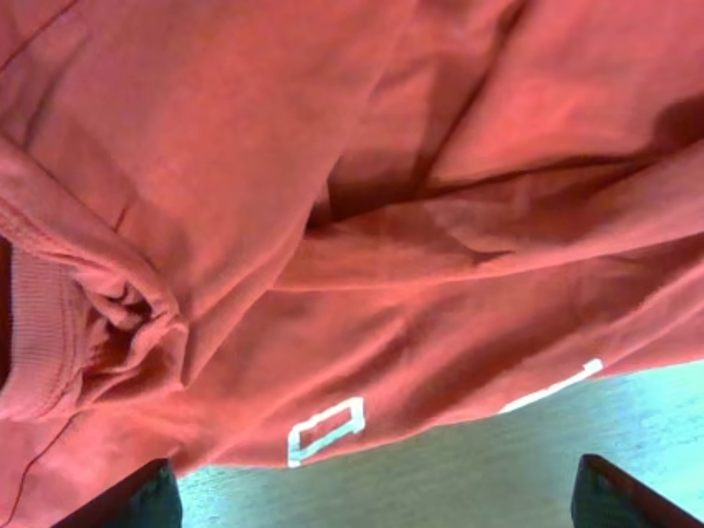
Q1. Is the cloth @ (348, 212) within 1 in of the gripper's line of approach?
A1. Yes

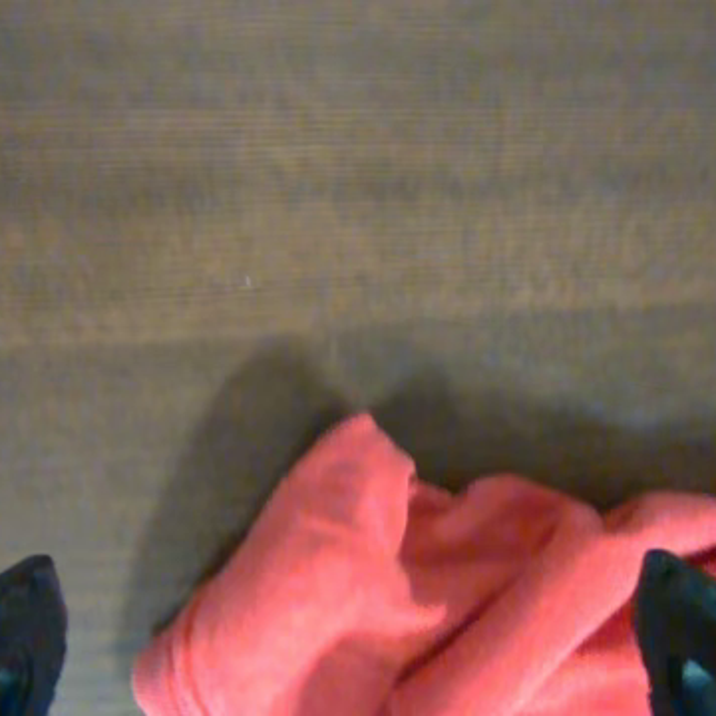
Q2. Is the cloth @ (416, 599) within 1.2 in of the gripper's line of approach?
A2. No

